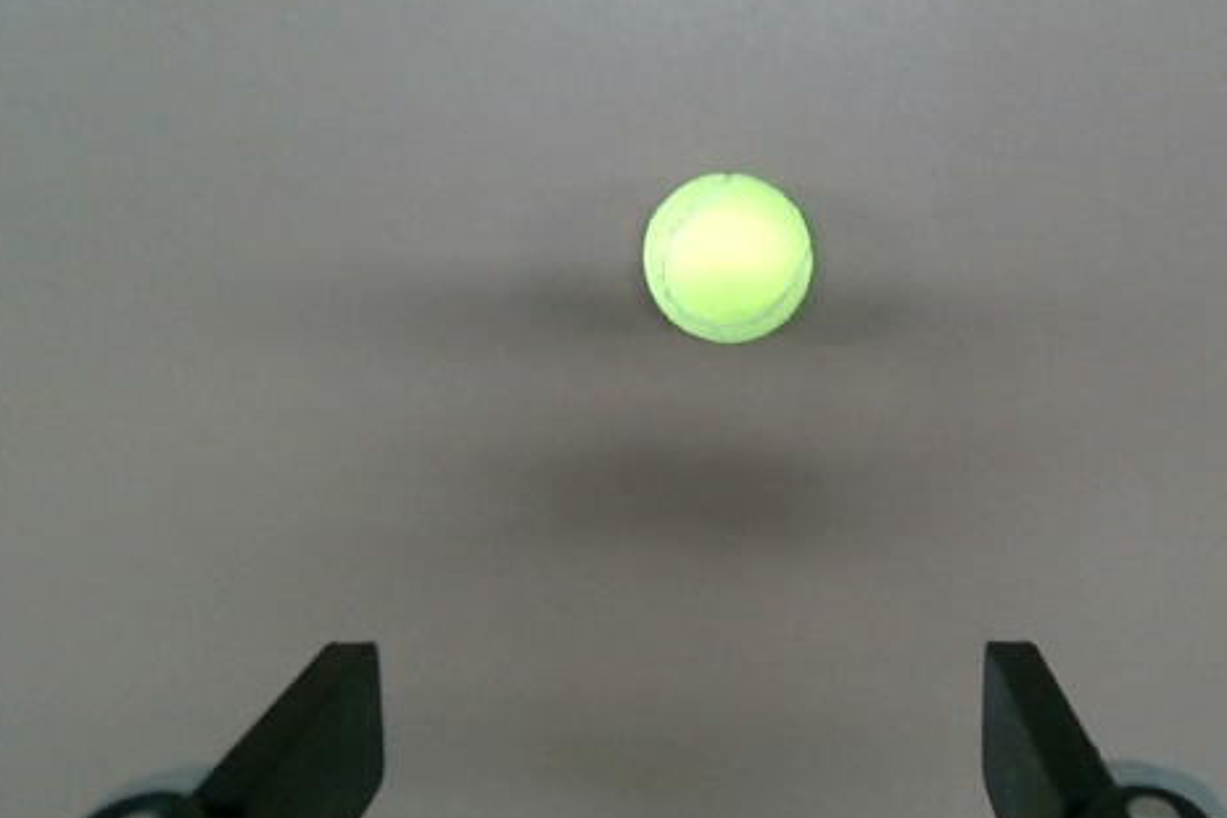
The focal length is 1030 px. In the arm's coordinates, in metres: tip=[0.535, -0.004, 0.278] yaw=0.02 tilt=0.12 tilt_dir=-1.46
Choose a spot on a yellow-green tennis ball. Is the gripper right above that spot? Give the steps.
Yellow-green tennis ball: at (726, 249)
Spot straight below the gripper: (715, 315)
Offset right in the picture ≈ 0.005 m
Offset up in the picture ≈ 0.025 m
Picture right, in the arm's axes = (cos(yaw), sin(yaw)) = (cos(0.02), sin(0.02)) = (1.000, 0.020)
Picture up, in the arm's axes = (-sin(yaw), cos(yaw)) = (-0.020, 1.000)
Move = offset right × picture right + offset up × picture up = 0.005 × (1.000, 0.020) + 0.025 × (-0.020, 1.000) = (0.005, 0.025) m
New position = tip + move = (0.535, -0.004) + (0.005, 0.025) = (0.540, 0.021) m
Distance to move = √(0.005² + 0.025²) = 0.025 m
Lined up (within 0.02 m)? 0.025 ≥ 0.02, so no
